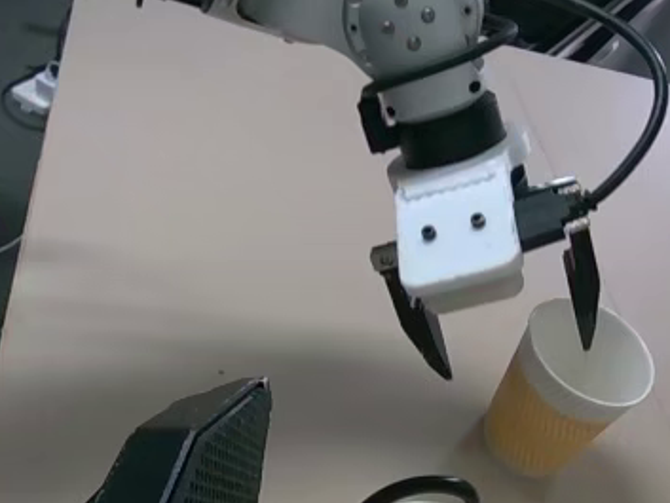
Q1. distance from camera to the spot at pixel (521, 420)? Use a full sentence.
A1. In this image, the depth of the spot at pixel (521, 420) is roughly 0.39 metres.

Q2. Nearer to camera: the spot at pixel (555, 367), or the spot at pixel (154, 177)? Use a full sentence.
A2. Depth-wise, of the spot at pixel (555, 367) and the spot at pixel (154, 177), the nearer is the spot at pixel (555, 367).

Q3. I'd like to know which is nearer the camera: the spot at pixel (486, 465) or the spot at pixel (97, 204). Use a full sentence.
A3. Of the spot at pixel (486, 465) and the spot at pixel (97, 204), the camera is closer to the spot at pixel (486, 465).

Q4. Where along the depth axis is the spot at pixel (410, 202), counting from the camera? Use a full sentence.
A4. The spot at pixel (410, 202) appears at a camera distance of 0.33 metres.

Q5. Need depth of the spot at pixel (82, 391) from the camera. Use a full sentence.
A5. The estimated depth of the spot at pixel (82, 391) from the camera is 0.38 metres.

